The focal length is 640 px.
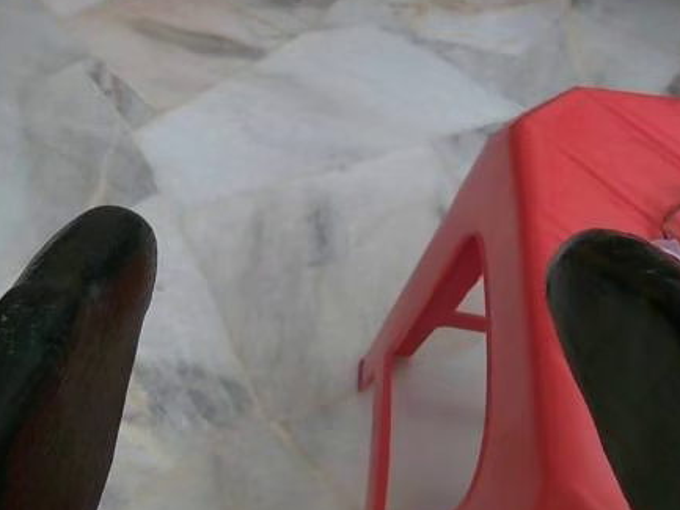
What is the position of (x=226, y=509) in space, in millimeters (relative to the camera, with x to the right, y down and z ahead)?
(-112, 250, 629)

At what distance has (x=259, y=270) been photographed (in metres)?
0.791

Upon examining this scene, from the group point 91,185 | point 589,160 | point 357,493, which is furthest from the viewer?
point 91,185

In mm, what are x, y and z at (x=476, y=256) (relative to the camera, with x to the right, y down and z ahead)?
(87, 1, 414)

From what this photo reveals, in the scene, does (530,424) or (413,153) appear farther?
(413,153)

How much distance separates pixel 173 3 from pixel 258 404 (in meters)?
0.757

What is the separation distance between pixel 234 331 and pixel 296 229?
0.545 ft

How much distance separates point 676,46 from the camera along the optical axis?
45.04 inches

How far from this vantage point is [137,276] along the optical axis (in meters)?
0.094

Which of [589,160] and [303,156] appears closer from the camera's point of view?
[589,160]

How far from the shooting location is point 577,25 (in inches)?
45.55

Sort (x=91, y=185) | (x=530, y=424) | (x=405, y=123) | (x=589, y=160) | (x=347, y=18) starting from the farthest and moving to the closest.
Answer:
(x=347, y=18) > (x=405, y=123) > (x=91, y=185) > (x=589, y=160) > (x=530, y=424)

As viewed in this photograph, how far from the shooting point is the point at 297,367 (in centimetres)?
72.1

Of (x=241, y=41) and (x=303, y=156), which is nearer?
(x=303, y=156)

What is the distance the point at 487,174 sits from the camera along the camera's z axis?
0.357m

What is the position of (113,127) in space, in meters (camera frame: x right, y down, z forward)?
(-0.331, -0.186, 0.907)

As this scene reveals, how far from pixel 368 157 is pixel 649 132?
23.48 inches

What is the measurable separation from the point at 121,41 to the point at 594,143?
90.0 cm

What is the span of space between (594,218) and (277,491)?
0.466 metres

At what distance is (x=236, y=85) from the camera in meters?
0.981

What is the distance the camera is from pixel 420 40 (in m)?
1.093

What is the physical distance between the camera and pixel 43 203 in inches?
32.27

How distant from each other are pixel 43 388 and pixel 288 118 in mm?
917
